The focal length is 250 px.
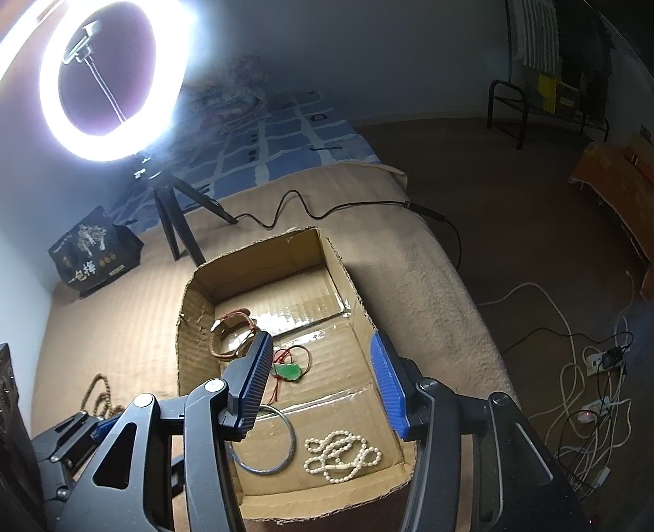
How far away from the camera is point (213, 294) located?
298 mm

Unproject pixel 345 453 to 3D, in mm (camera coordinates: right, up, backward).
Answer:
(20, -155, -174)

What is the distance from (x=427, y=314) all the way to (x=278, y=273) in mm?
182

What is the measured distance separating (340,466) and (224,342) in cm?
18.1

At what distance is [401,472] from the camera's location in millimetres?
140

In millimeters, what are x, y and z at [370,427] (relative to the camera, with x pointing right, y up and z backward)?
(42, -135, -187)

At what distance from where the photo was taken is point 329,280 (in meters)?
0.294

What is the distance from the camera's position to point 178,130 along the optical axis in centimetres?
80.9

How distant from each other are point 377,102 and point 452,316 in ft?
5.020

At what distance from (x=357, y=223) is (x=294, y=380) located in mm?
233

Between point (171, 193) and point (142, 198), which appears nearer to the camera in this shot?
point (171, 193)

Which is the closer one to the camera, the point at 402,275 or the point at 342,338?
the point at 342,338

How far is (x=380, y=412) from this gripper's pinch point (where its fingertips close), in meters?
0.119

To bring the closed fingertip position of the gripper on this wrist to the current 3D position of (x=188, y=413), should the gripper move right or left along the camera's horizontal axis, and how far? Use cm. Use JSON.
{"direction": "left", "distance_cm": 4.2}

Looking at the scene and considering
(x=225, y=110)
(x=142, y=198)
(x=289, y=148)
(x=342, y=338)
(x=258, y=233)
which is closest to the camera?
(x=342, y=338)

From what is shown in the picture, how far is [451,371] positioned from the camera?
0.210 m

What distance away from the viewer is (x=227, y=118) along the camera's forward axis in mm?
837

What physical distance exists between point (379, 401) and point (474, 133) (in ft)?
5.416

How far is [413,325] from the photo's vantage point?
0.249 meters

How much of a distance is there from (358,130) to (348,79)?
345 mm

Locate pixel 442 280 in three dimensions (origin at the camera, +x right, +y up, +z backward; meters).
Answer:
(0.144, -0.010, -0.278)

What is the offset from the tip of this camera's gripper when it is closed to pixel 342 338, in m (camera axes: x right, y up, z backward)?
(0.020, -0.031, -0.120)

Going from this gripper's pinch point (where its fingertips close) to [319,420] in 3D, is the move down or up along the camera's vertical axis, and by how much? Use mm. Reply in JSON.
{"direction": "down", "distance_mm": 97}

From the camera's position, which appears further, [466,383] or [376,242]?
[376,242]

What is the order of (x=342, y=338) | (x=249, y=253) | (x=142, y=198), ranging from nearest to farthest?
(x=342, y=338), (x=249, y=253), (x=142, y=198)

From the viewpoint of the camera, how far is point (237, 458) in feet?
0.601

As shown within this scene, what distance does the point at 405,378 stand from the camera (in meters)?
0.081
